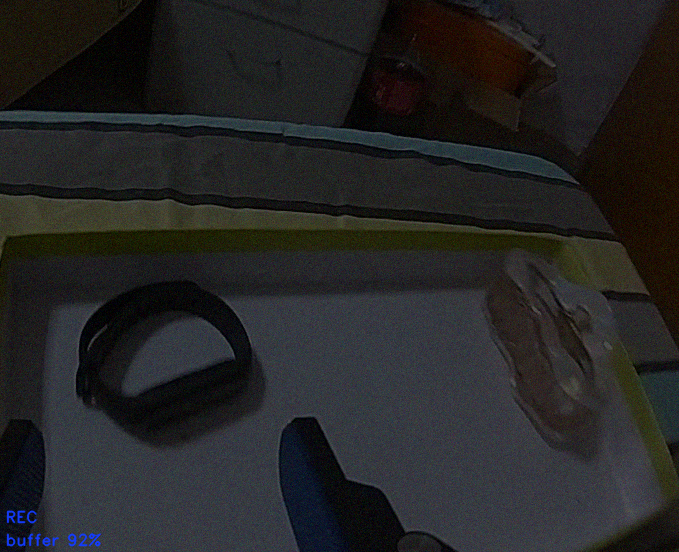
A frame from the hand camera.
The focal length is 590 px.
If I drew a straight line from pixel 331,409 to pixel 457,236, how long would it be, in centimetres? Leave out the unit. 10.6
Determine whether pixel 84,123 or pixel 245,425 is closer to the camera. pixel 245,425
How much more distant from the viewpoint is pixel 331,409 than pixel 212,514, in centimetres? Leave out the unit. 4.4
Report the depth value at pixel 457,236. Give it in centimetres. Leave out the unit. 28.2
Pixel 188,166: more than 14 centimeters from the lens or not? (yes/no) Yes
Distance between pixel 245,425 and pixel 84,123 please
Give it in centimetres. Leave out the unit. 18.7
